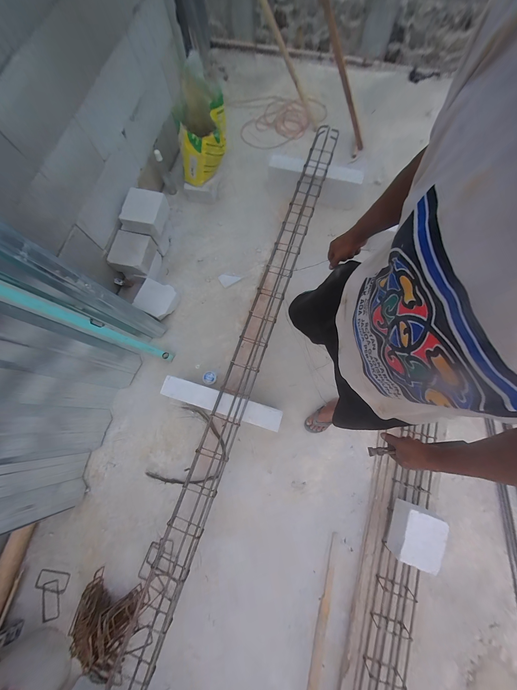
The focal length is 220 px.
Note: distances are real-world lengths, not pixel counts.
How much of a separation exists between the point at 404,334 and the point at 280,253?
4.751 ft

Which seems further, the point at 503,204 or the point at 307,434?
the point at 307,434

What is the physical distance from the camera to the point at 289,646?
1.109m

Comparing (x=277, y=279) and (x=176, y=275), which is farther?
(x=176, y=275)

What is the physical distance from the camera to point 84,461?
4.128 feet

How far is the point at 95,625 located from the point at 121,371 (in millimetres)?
1165

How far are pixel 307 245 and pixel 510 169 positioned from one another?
1.619 metres

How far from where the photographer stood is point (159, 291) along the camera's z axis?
4.494 ft

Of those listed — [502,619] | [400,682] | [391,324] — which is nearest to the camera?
[391,324]

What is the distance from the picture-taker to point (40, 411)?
40.89 inches

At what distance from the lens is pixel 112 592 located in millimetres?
1131

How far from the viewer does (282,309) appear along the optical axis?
133.7 cm

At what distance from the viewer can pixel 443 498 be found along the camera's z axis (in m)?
1.260

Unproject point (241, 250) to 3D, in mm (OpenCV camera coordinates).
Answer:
(-129, -700, 1638)

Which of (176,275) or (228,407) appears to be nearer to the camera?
(228,407)

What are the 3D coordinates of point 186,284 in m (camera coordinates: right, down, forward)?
(-0.491, -0.412, 1.506)

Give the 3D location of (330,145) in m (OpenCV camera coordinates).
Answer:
(0.497, -1.368, 1.526)

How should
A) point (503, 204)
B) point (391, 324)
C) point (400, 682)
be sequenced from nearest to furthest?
point (503, 204) < point (391, 324) < point (400, 682)

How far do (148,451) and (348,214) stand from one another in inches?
86.23

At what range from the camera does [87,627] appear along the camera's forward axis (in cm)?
101.0

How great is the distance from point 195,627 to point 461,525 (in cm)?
149.6

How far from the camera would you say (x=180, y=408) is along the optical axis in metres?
1.340

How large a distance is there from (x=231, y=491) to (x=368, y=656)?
3.044 feet
